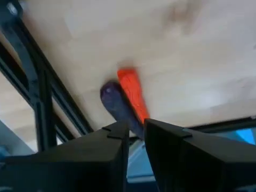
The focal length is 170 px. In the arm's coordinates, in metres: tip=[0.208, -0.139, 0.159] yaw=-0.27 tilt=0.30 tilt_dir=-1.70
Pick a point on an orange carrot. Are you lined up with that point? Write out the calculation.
Orange carrot: pixel (132, 96)
Going straight down, the gripper lands at: (120, 39)
Error right in the image ≈ 0.020 m
Error up in the image ≈ -0.088 m
Image right, in the arm's axes = (cos(yaw), sin(yaw)) = (cos(-0.27), sin(-0.27)) = (0.964, -0.267)
Image up, in the arm's axes = (-sin(yaw), cos(yaw)) = (0.267, 0.964)
Move = error right * image right + error up * image up = 0.020 * (0.964, -0.267) + (-0.088) * (0.267, 0.964) = (-0.004, -0.090) m
New position = tip + move = (0.208, -0.139) + (-0.004, -0.090) = (0.204, -0.229) m
Length of the move = sqrt((-0.004)^2 + (-0.090)^2) = 0.090 m
Lined up (within 0.02 m)? 0.090 >= 0.02, so no
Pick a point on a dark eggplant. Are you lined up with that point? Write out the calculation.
Dark eggplant: pixel (115, 101)
Going straight down, the gripper lands at: (120, 39)
Error right in the image ≈ -0.009 m
Error up in the image ≈ -0.093 m
Image right, in the arm's axes = (cos(yaw), sin(yaw)) = (cos(-0.27), sin(-0.27)) = (0.964, -0.267)
Image up, in the arm's axes = (-sin(yaw), cos(yaw)) = (0.267, 0.964)
Move = error right * image right + error up * image up = -0.009 * (0.964, -0.267) + (-0.093) * (0.267, 0.964) = (-0.034, -0.087) m
New position = tip + move = (0.208, -0.139) + (-0.034, -0.087) = (0.174, -0.226) m
Length of the move = sqrt((-0.034)^2 + (-0.087)^2) = 0.093 m
Lined up (within 0.02 m)? 0.093 >= 0.02, so no
